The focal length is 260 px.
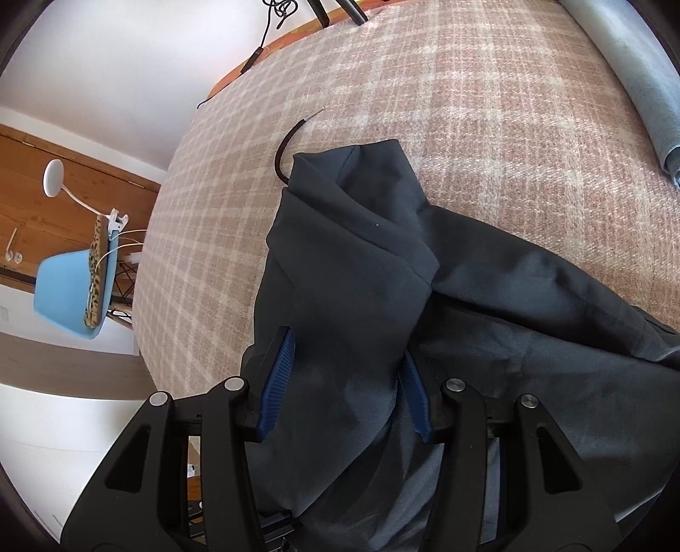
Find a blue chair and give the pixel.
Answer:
(72, 293)

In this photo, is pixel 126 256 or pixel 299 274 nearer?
pixel 299 274

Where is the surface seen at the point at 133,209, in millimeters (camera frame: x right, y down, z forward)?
(-1262, -351, 1208)

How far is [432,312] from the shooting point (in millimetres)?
102

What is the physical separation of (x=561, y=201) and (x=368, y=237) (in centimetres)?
9.9

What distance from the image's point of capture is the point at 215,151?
29.9 centimetres

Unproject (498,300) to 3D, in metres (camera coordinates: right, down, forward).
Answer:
(0.059, 0.013, 0.086)

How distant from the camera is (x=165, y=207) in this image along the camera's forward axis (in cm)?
39.5

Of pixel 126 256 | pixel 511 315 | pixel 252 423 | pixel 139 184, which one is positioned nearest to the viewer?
pixel 252 423

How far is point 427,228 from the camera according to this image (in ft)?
0.368

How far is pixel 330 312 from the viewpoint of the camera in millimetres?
112

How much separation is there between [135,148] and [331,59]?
1422 millimetres

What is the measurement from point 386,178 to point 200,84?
69.4cm

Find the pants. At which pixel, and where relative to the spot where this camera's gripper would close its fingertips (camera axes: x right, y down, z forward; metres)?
(352, 271), offset (0.004, -0.035, -0.017)

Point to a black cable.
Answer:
[279,155]

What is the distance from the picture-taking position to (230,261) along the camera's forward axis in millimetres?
216

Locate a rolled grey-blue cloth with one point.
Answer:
(636, 72)

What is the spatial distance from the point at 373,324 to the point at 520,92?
0.164 m

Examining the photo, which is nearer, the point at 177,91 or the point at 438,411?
the point at 438,411

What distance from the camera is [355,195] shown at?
12.9 cm

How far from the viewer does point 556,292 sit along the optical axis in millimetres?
73
